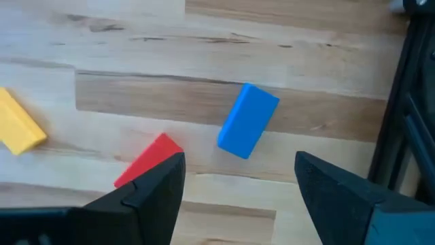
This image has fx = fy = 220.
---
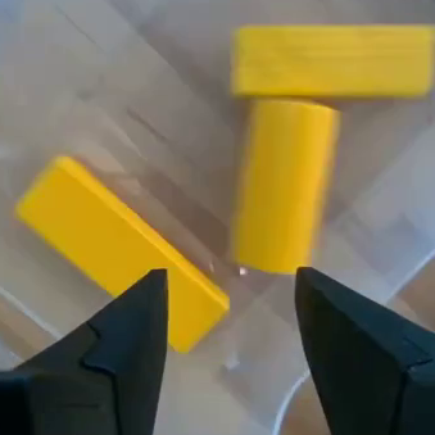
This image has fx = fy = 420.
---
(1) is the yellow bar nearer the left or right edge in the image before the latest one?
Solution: left
